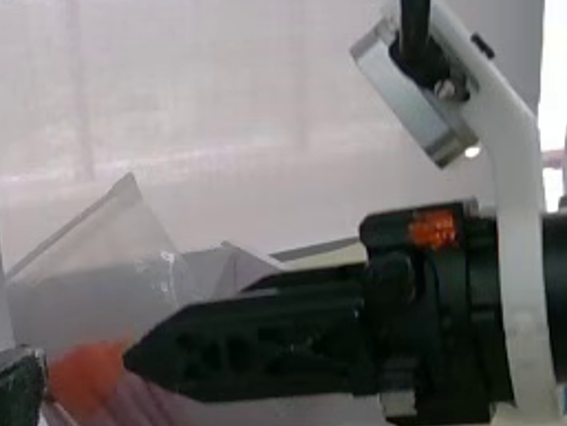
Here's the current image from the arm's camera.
Work out how far the spot at pixel (506, 210) is from the camera's viewpoint. Roughly is fine. Answer in a sentence.
The distance from the camera to the spot at pixel (506, 210) is 21 cm.

For my depth test, please say which of the spot at pixel (65, 107) and the spot at pixel (393, 34) is the farther object. Answer in a sentence.
For the spot at pixel (65, 107) versus the spot at pixel (393, 34), the deeper object is the spot at pixel (65, 107).

For the spot at pixel (78, 243) and the spot at pixel (312, 387), which is farther from the camera? Answer in a sentence.
In terms of distance to the camera, between the spot at pixel (78, 243) and the spot at pixel (312, 387) the larger belongs to the spot at pixel (78, 243).

Tell me the distance from the viewpoint to the spot at pixel (391, 20). Roughly is fine. Answer in a sentence.
The range from the camera to the spot at pixel (391, 20) is 22 cm.

Say whether the spot at pixel (512, 301) is located less than 14 cm from the camera that shot this. Write 1 for yes and 0 for no.
0

